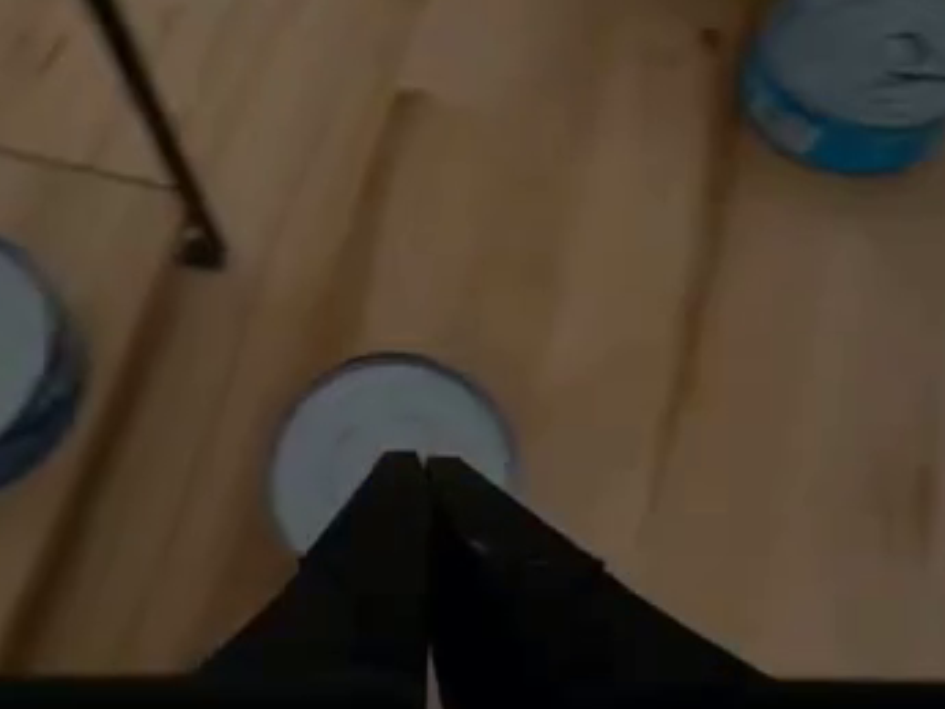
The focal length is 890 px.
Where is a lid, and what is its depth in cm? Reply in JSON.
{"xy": [390, 406], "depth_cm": 30.2}
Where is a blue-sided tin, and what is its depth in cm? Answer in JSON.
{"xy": [872, 58], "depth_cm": 33.3}
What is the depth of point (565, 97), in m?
0.380
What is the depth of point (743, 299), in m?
0.336
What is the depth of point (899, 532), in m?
0.299
